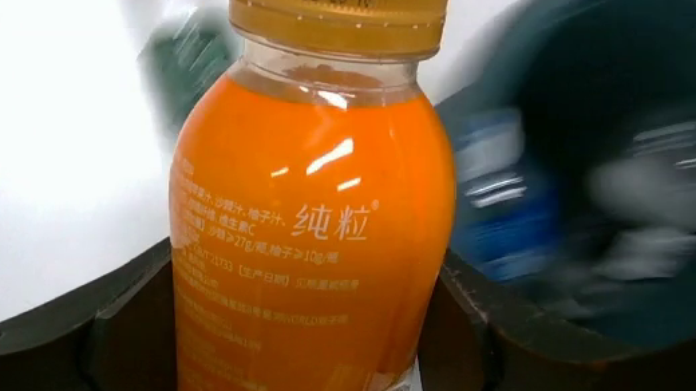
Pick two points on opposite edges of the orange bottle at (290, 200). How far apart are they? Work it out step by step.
Physical size ≈ 5.3 cm
Edge pixels: (170, 200), (453, 200)
Size in the image = 453 - 170 = 283 px
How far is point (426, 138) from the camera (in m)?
0.096
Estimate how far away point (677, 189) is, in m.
0.305
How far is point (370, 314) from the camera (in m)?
0.096
